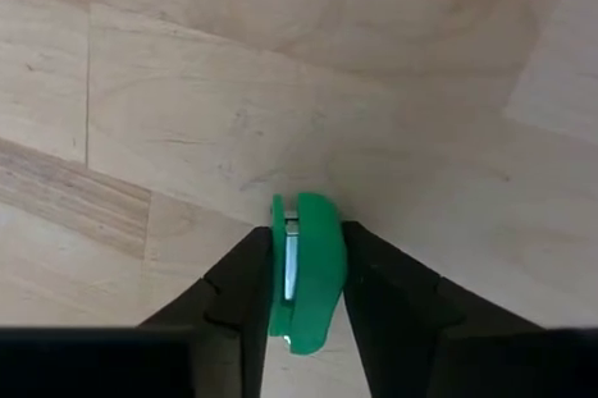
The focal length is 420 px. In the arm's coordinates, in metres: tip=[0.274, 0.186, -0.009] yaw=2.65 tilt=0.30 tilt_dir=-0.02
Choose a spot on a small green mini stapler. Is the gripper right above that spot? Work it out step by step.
Small green mini stapler: at (304, 273)
Spot straight below the gripper: (303, 241)
Offset right in the image ≈ 0.003 m
Offset up in the image ≈ 0.006 m, ignoring height (the point only appears below the landing spot because of the viewpoint)
Image right, in the arm's axes = (cos(yaw), sin(yaw)) = (cos(2.65), sin(2.65)) = (-0.882, 0.472)
Image up, in the arm's axes = (-sin(yaw), cos(yaw)) = (-0.472, -0.882)
Move = offset right · image right + offset up · image up = 0.003 · (-0.882, 0.472) + 0.006 · (-0.472, -0.882) = (-0.005, -0.004) m
New position = tip + move = (0.274, 0.186) + (-0.005, -0.004) = (0.269, 0.182) m
Distance to move = √((-0.005)² + (-0.004)²) = 0.006 m
Lined up (within 0.02 m)? 0.006 < 0.02, so yes
